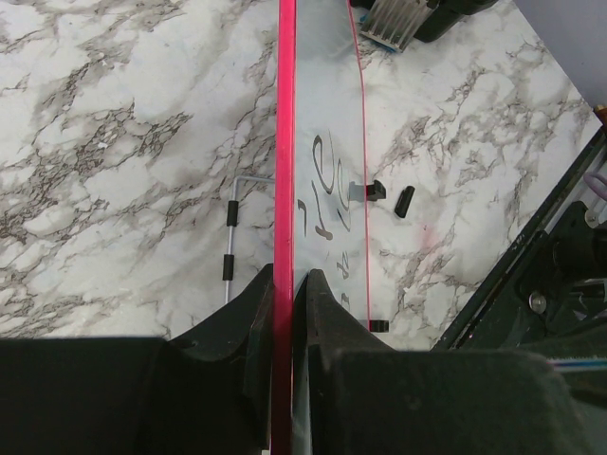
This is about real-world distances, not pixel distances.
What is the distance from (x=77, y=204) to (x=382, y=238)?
12.56 inches

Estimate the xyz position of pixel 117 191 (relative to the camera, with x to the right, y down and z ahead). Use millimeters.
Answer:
(-179, -39, 351)

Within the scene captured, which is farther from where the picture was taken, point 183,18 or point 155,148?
point 183,18

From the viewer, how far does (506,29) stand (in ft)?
1.909

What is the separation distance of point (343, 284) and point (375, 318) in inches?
7.87

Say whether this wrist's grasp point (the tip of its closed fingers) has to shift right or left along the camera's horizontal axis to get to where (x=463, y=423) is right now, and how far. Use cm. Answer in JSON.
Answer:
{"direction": "right", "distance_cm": 1.9}

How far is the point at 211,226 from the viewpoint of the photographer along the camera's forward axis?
374 millimetres

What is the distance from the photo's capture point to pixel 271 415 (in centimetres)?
10.4

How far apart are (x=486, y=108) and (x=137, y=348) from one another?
0.604 m

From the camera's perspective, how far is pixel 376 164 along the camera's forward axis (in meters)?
0.454

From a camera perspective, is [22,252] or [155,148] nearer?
[22,252]

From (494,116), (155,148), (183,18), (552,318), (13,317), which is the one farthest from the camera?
(494,116)

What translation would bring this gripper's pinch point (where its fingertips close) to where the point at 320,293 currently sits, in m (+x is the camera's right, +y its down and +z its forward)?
(0.011, 0.000, -0.036)

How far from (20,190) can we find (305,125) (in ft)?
1.016

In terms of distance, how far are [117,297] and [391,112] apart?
0.380 meters

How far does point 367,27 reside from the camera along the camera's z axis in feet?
1.532

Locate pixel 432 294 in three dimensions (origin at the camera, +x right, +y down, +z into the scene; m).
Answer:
(0.155, 0.076, 0.451)

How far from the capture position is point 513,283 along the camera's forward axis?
49.7cm

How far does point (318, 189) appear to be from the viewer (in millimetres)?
168

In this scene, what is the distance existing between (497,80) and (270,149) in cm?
38.4

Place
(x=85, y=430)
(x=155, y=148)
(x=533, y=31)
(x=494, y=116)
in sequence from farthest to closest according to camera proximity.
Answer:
(x=533, y=31)
(x=494, y=116)
(x=155, y=148)
(x=85, y=430)

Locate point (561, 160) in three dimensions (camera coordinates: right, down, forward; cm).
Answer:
(40.0, -11.1, 57.4)

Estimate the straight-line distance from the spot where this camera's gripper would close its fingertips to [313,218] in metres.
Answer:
0.027

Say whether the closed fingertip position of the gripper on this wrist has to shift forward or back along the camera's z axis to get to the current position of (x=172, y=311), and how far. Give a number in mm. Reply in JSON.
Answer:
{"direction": "forward", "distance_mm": 200}

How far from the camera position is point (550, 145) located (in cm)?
57.0

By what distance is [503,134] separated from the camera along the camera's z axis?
539 mm

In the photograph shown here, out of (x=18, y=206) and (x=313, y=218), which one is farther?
(x=18, y=206)
